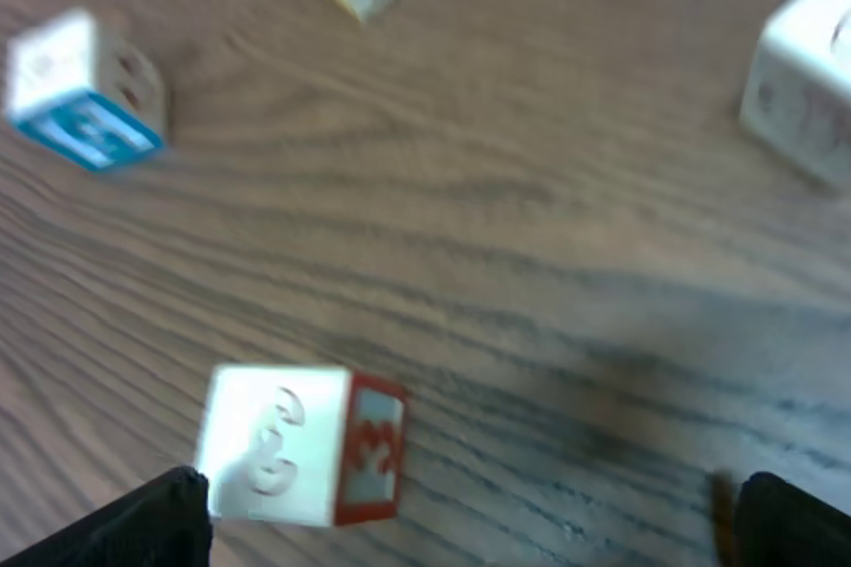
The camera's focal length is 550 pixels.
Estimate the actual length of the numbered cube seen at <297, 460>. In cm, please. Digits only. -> 4.1
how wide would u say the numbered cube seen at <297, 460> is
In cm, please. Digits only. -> 2.8
